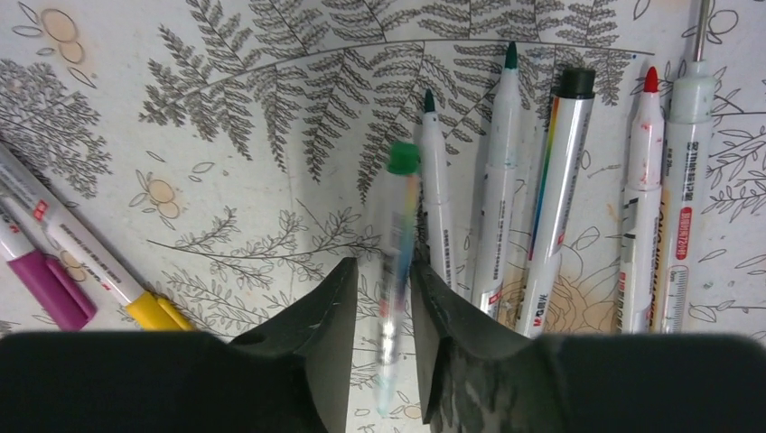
Q1. how far do the fingers have to go forward to get to the green cap located at (406, 155)
A1. 1.6 cm

Q2. quick check: the magenta cap located at (57, 292) left or right of the tool tip
A2. left

Q3. Check whether the end effector's approach axis comes within 3 cm of the green cap located at (406, 155). (yes/no)
A3. no

